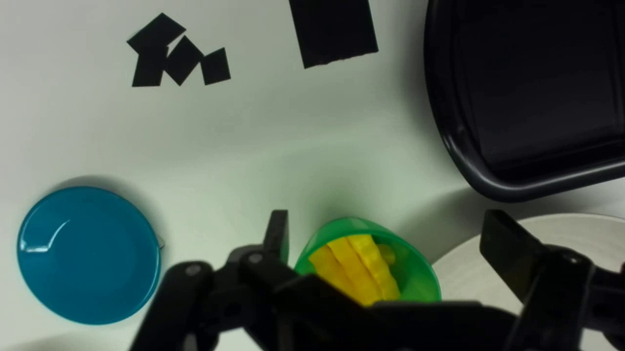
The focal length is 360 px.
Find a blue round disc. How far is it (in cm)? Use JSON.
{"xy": [90, 256], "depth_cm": 24.8}
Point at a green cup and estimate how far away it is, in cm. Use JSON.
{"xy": [415, 265], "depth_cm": 20.0}
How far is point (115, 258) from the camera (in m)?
0.248
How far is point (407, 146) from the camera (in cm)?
24.3
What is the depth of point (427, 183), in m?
0.246
